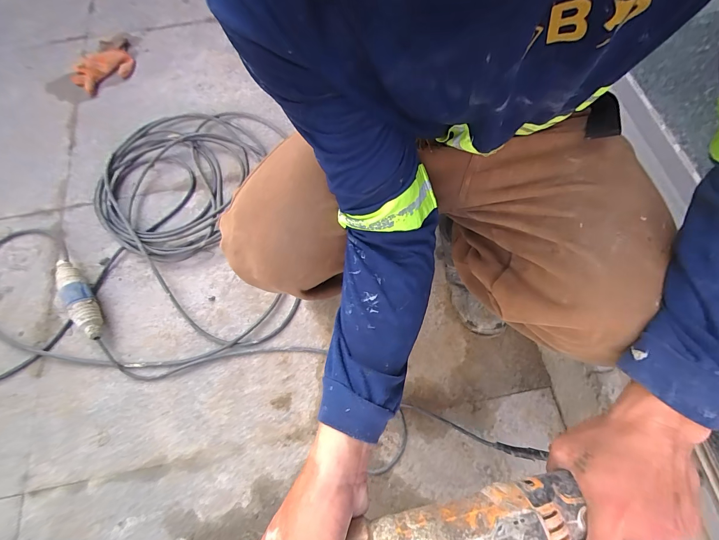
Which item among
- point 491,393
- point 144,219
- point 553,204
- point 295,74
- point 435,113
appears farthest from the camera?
point 144,219

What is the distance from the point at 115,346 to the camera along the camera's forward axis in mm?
655

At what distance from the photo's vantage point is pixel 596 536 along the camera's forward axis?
0.805 ft

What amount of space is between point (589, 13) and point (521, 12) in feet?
0.168

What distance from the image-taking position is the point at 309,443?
597 mm

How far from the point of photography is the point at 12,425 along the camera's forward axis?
2.035 feet

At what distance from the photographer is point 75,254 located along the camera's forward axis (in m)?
0.709

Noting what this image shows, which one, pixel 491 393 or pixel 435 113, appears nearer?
pixel 435 113

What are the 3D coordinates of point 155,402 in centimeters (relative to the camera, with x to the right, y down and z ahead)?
(-39.4, 25.6, 62.4)

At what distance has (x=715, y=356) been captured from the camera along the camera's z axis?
0.755 ft

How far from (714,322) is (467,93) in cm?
24.5

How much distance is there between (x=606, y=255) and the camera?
0.944 ft

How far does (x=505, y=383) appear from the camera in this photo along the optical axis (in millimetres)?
621

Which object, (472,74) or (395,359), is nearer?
(472,74)

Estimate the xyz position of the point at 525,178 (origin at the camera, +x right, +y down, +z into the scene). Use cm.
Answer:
(18.7, -10.4, 36.4)

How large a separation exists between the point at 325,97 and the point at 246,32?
6.3cm

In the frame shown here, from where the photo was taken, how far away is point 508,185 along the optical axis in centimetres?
36.8

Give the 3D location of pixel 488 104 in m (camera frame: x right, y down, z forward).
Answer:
(0.097, -0.125, 0.244)

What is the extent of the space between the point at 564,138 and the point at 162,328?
0.771m

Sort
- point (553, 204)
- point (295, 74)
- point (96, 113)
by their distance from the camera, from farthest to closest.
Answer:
point (96, 113), point (553, 204), point (295, 74)

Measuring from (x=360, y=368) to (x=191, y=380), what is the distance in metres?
0.510

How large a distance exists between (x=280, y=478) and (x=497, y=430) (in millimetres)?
403

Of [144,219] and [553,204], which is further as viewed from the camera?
[144,219]
